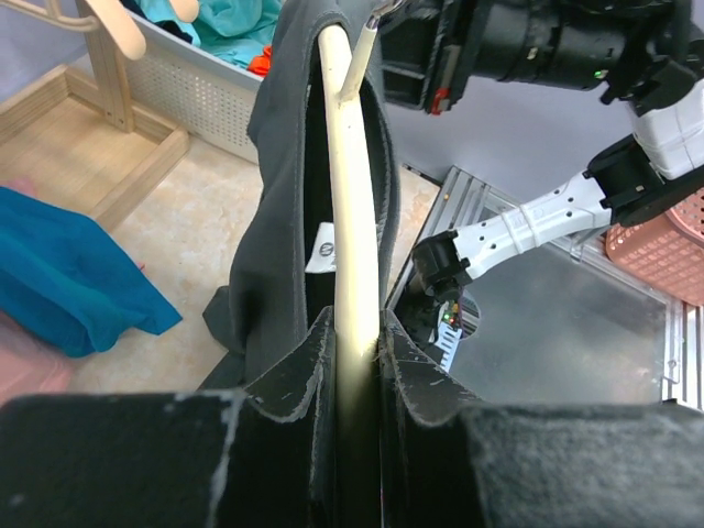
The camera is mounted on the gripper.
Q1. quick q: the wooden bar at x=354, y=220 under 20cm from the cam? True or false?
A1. true

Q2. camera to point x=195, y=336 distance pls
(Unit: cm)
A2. approx. 60.4cm

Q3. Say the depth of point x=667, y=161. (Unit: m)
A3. approx. 0.438m

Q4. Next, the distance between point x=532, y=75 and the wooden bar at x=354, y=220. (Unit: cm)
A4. approx. 25.0cm

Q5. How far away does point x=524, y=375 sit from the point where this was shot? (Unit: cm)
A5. approx. 70.6cm

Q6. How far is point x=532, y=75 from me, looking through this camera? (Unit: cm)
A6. approx. 30.4cm

